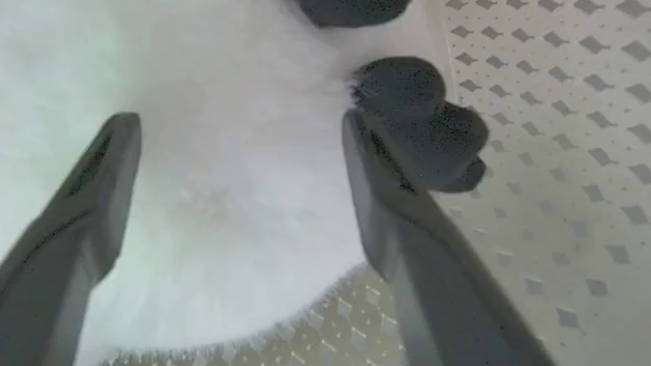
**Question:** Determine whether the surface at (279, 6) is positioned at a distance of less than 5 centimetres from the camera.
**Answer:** no

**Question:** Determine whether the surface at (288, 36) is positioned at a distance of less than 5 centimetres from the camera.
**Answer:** no

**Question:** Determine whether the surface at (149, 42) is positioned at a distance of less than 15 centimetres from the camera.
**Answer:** yes

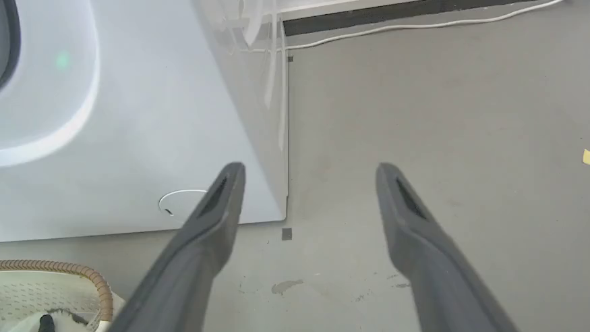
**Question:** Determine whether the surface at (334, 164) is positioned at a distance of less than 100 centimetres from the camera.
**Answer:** yes

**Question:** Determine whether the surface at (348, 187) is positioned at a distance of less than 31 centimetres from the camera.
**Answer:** no

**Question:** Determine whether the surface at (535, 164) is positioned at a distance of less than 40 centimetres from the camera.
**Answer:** no

